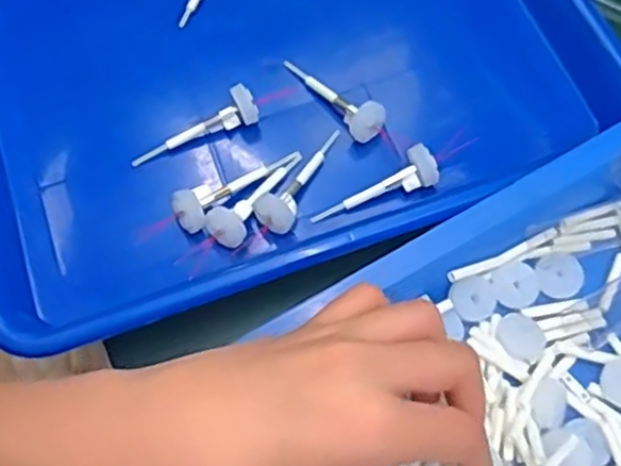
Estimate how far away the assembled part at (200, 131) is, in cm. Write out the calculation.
Opposite edges: (131, 163), (259, 117)
Actual span: about 6.9 cm
Span in the image = sqrt((259 - 131)^2 + (163 - 117)^2) = 136 px
Focal length: about 750 px
Depth = focal length * actual span / span in the image = 750 * 6.9 / 136 = 38.1 cm
